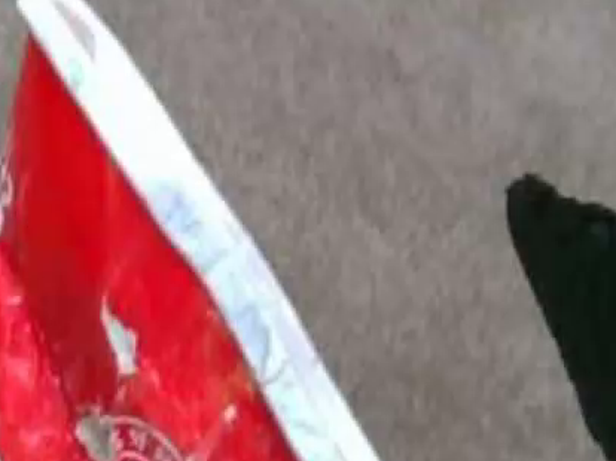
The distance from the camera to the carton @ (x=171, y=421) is 155 mm.
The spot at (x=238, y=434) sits 150 mm from the camera.
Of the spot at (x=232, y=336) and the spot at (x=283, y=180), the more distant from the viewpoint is the spot at (x=283, y=180).
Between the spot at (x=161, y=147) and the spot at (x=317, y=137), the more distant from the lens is the spot at (x=317, y=137).
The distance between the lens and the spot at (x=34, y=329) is 172 mm.
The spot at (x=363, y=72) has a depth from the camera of 287 mm.
